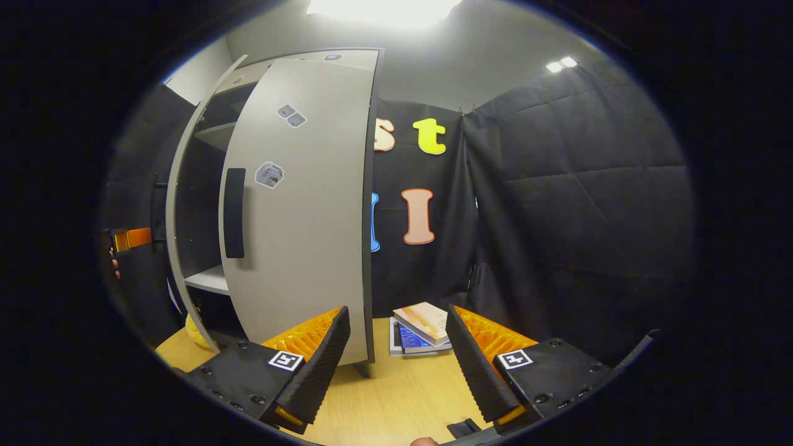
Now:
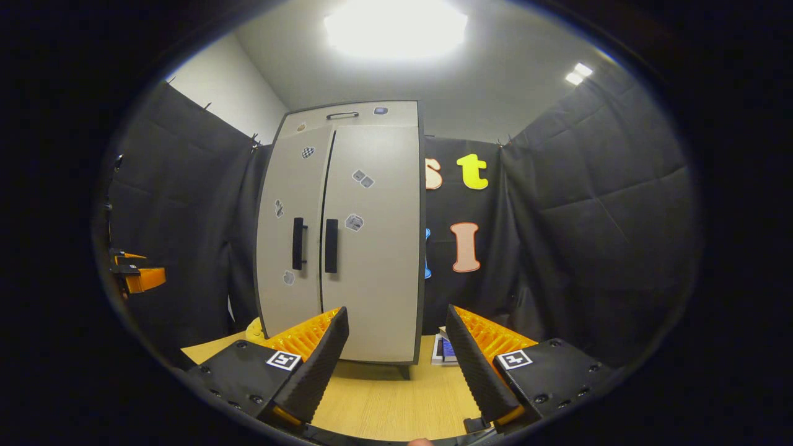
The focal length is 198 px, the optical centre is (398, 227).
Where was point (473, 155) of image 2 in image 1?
[432, 119]
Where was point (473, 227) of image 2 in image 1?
[427, 194]
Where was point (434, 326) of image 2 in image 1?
[386, 308]
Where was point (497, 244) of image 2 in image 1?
[453, 214]
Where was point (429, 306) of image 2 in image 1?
[377, 284]
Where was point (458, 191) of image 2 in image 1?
[412, 155]
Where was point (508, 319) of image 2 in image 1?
[467, 298]
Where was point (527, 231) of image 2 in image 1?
[487, 203]
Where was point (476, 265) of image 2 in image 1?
[429, 237]
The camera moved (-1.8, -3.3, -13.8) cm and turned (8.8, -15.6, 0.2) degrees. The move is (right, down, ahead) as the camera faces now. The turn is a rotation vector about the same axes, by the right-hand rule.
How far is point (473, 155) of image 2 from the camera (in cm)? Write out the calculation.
Match in image 1: (432, 119)
Lens distortion: too large to triangulate
Depth by eye ≈ 117.1 cm
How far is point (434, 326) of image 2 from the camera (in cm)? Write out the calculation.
Match in image 1: (386, 308)
Lens distortion: too large to triangulate
Depth by eye ≈ 102.2 cm
